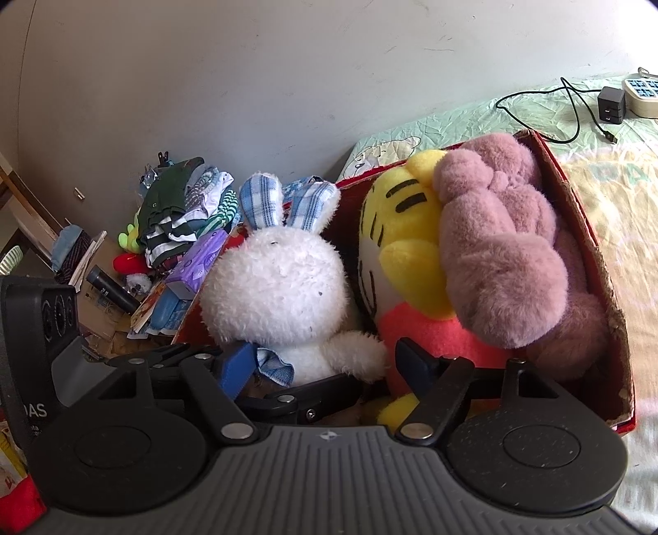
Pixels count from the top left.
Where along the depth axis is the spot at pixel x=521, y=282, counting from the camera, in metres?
0.075m
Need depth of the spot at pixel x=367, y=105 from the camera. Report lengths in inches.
23.1in
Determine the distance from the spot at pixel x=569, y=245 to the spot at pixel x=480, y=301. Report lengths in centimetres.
7.5cm
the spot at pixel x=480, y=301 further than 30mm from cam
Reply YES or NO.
YES
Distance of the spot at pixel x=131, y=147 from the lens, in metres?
0.864m
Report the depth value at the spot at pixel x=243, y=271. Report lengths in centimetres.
13.6cm
